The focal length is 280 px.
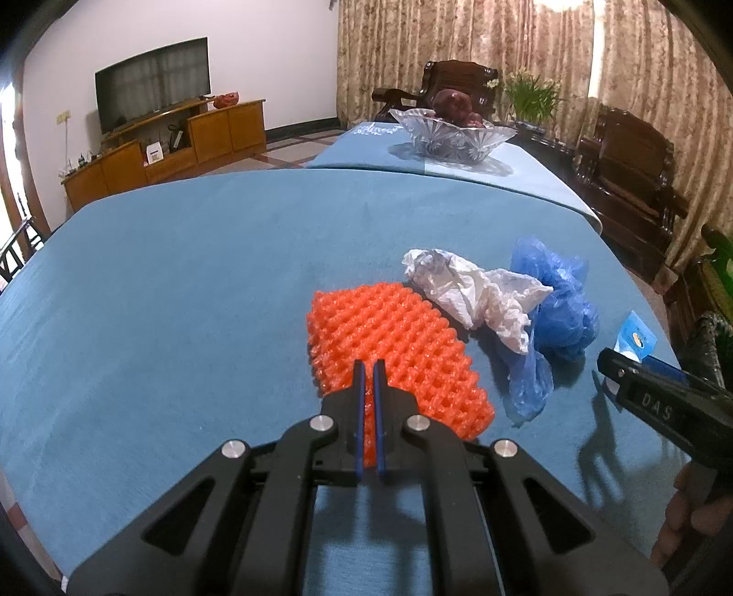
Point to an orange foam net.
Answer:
(394, 339)

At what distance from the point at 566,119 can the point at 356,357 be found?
267.5cm

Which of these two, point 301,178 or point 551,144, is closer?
point 301,178

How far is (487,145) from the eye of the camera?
1.513ft

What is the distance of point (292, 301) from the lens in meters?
0.209

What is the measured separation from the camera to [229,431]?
133 mm

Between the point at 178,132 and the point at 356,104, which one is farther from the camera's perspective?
the point at 356,104

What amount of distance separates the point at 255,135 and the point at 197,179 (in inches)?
99.20

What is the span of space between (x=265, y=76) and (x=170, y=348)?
3429 millimetres

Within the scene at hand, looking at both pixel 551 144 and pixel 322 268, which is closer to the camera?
pixel 322 268

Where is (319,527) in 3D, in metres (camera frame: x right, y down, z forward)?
(-0.023, 0.107, 0.100)

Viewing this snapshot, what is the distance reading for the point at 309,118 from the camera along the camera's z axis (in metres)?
3.061

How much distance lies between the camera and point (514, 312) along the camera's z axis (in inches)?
5.86

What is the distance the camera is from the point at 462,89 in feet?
6.246

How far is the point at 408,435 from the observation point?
2.90 inches

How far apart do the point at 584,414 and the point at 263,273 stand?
0.902 ft

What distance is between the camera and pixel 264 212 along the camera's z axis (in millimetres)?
317

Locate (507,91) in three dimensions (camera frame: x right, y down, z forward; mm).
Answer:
(990, -1491, 1410)
